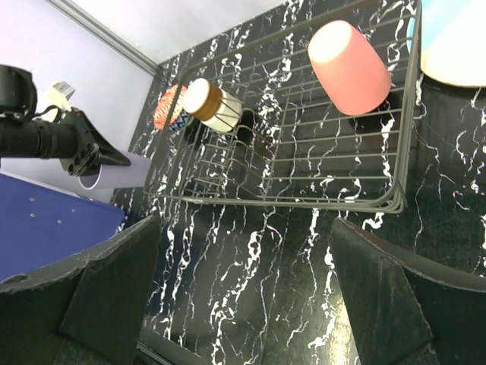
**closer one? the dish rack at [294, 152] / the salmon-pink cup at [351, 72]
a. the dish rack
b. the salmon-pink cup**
b. the salmon-pink cup

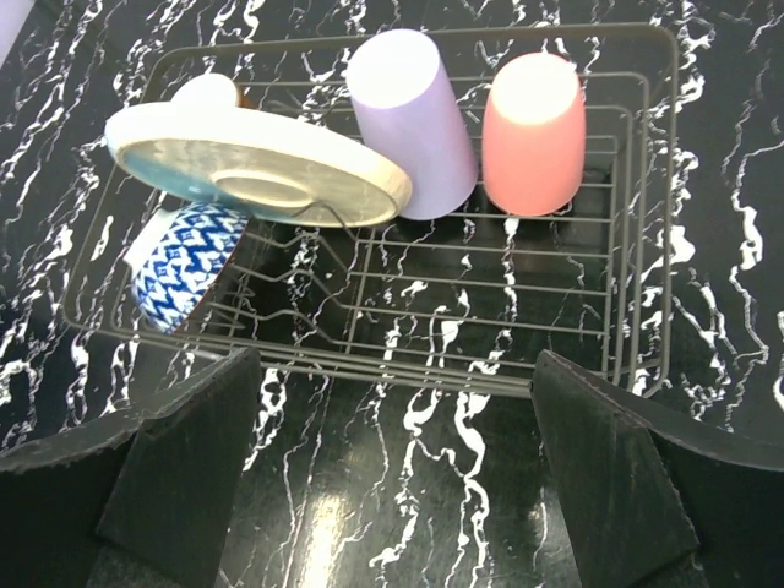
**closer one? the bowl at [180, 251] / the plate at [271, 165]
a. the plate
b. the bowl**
a. the plate

